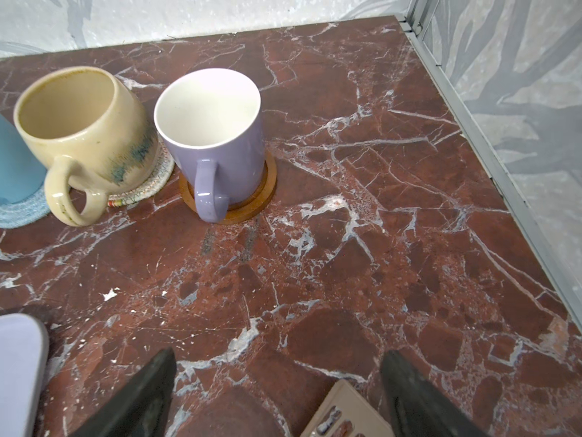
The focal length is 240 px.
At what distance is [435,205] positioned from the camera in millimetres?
271

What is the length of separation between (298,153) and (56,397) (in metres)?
0.308

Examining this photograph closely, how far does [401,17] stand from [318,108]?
0.282 meters

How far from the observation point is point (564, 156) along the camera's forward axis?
0.286 m

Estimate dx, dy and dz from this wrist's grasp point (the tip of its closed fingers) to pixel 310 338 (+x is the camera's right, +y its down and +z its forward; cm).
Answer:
(2.4, 4.5, 11.7)

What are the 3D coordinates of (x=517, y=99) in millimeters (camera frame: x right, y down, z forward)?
(281, -139, 329)

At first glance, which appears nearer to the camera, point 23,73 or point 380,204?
point 380,204

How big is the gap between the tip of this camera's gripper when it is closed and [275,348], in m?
0.124

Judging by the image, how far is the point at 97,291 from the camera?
0.727ft

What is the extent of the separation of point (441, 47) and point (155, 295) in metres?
0.556

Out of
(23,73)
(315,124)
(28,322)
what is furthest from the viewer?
(23,73)

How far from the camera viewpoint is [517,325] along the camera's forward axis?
0.727 ft

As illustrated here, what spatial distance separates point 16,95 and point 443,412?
0.570 m

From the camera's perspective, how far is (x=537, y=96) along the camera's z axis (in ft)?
1.012

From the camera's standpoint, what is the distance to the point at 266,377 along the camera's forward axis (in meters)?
0.197

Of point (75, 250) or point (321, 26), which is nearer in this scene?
point (75, 250)

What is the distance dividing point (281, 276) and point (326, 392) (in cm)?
9.3

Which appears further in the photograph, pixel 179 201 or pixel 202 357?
pixel 179 201

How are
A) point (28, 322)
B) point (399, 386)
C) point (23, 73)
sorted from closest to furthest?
1. point (399, 386)
2. point (28, 322)
3. point (23, 73)

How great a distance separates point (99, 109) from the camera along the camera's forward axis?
0.242 meters

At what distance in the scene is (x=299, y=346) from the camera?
0.208m

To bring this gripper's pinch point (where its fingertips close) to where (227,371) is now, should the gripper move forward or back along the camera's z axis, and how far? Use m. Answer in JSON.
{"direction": "forward", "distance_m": 0.104}

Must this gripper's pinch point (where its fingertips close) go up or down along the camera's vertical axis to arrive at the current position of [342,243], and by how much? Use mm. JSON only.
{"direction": "up", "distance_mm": 28}

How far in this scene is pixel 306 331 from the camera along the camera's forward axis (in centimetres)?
21.3

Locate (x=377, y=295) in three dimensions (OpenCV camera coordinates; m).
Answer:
(0.077, 0.065, 0.228)

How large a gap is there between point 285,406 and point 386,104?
341 millimetres

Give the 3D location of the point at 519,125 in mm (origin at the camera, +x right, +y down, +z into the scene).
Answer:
(283, -108, 329)
